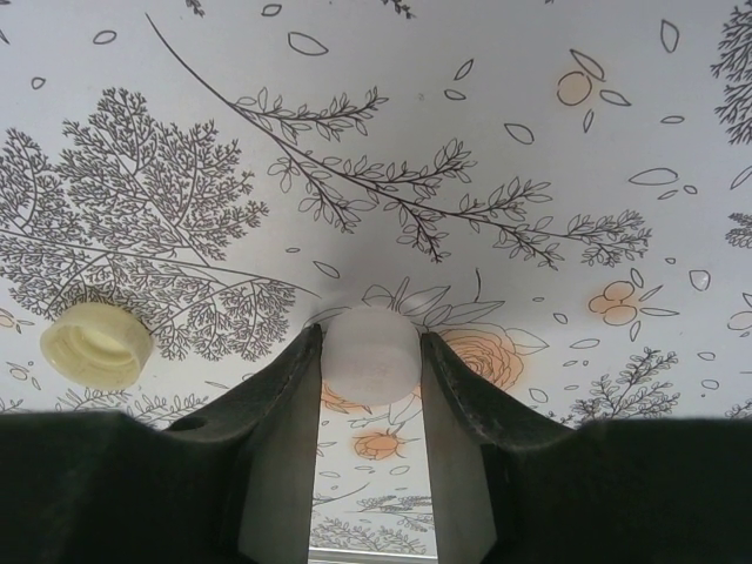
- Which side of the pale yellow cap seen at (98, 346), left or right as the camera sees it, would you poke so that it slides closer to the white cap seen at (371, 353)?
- left
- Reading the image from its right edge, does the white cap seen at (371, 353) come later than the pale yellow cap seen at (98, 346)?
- no
